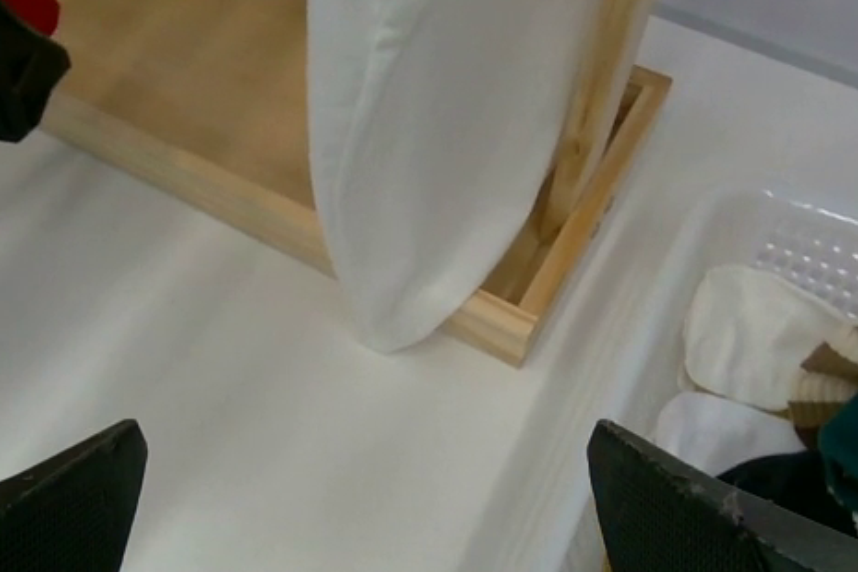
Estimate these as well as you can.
To be level with the white basket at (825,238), the gripper must still advance 22.7 centimeters.
Lining my fingers up with the white cloth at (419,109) takes a sideways move of 2.1 centimeters right.
The side-to-side move that centers the gripper on the white basket is 26.0 centimeters right.
The forward offset of the white cloth from the gripper's fingertips along the tool axis is 19.8 centimeters.
